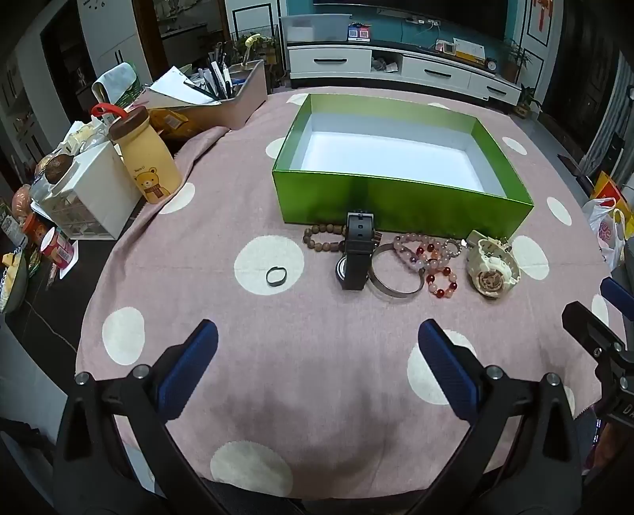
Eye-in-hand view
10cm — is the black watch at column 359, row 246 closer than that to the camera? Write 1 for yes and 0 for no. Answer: 0
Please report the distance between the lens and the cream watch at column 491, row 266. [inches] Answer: 7.3in
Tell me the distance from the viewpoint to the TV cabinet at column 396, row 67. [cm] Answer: 141.8cm
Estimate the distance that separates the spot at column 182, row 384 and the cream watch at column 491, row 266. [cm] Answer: 24.6cm
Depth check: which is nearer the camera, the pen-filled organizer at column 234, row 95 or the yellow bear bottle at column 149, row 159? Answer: the yellow bear bottle
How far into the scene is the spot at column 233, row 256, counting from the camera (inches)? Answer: 9.8in
